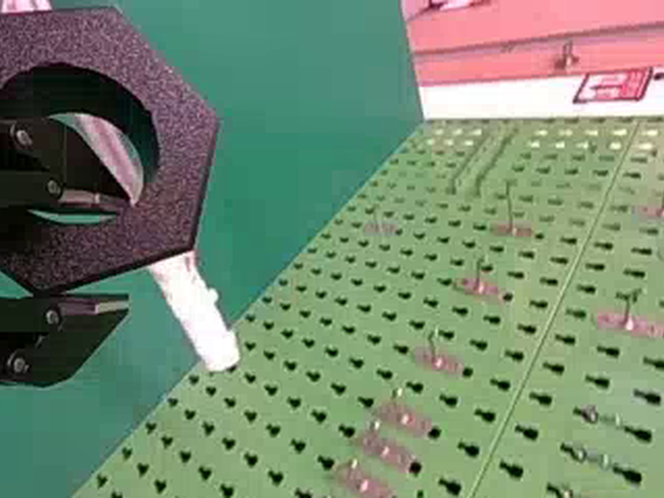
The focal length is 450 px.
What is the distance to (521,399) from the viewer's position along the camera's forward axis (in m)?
0.569

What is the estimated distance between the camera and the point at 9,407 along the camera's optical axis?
58.9 cm

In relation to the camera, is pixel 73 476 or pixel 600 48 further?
pixel 600 48

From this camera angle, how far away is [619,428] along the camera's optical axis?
51.3cm

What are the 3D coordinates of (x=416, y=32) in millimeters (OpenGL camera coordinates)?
(418, 1091, -2275)

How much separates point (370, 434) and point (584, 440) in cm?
24.8

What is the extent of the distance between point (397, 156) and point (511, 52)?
98.4 cm

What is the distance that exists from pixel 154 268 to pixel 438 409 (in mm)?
413

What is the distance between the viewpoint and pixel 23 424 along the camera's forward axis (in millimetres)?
603

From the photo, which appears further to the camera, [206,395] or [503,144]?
[503,144]

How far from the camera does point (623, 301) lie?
636 millimetres

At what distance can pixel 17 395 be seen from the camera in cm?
59.5

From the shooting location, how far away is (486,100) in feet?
5.097

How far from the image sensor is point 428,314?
721 mm

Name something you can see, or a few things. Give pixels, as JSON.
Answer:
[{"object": "nut", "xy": [181, 133]}]

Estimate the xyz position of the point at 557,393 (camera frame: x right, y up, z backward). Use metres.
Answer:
(0.277, -0.179, -0.563)

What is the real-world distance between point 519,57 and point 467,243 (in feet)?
4.121

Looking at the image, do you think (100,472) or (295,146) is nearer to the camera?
(100,472)
